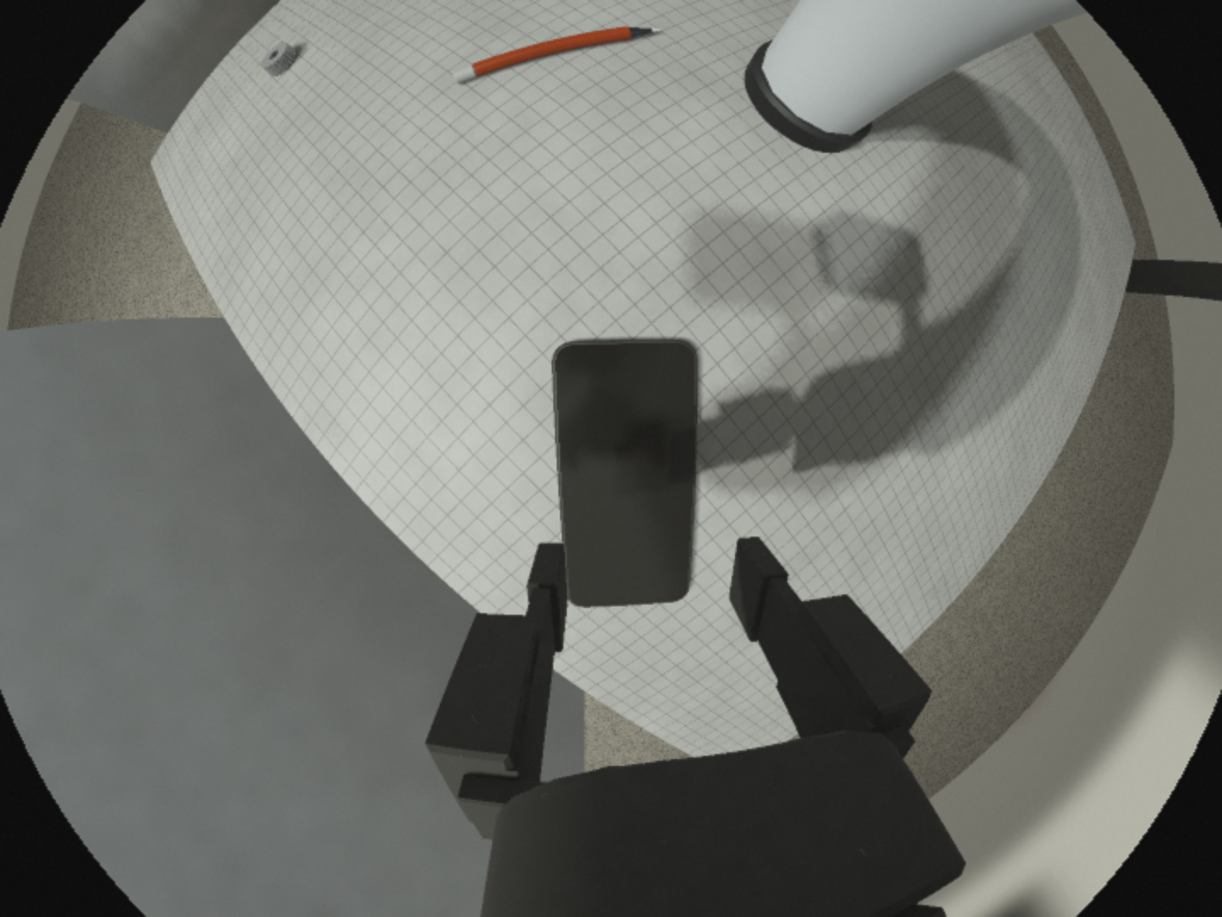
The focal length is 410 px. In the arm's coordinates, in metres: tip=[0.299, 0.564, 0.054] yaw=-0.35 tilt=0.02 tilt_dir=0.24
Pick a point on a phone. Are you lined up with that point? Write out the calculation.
Phone: pixel (627, 469)
Where the gripper would land: (628, 491)
Gap right in the image: about -0.001 m
Gap up in the image: about 0.014 m
Image right, in the arm's axes = (cos(yaw), sin(yaw)) = (cos(-0.35), sin(-0.35)) = (0.939, -0.343)
Image up, in the arm's axes = (-sin(yaw), cos(yaw)) = (0.343, 0.939)
Move = gap right * image right + gap up * image up = -0.001 * (0.939, -0.343) + 0.014 * (0.343, 0.939) = (0.004, 0.013) m
New position = tip + move = (0.299, 0.564) + (0.004, 0.013) = (0.303, 0.577) m
Length of the move = sqrt(0.004^2 + 0.013^2) = 0.014 m
Lined up (within 0.02 m)? 0.014 < 0.02, so yes
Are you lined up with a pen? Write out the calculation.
Pen: pixel (547, 50)
Where the gripper would land: (628, 491)
Gap right in the image: about -0.048 m
Gap up in the image: about 0.275 m
Image right, in the arm's axes = (cos(yaw), sin(yaw)) = (cos(-0.35), sin(-0.35)) = (0.939, -0.343)
Image up, in the arm's axes = (-sin(yaw), cos(yaw)) = (0.343, 0.939)
Move = gap right * image right + gap up * image up = -0.048 * (0.939, -0.343) + 0.275 * (0.343, 0.939) = (0.049, 0.275) m
New position = tip + move = (0.299, 0.564) + (0.049, 0.275) = (0.348, 0.839) m
Length of the move = sqrt(0.049^2 + 0.275^2) = 0.279 m
Lined up (within 0.02 m)? 0.279 >= 0.02, so no
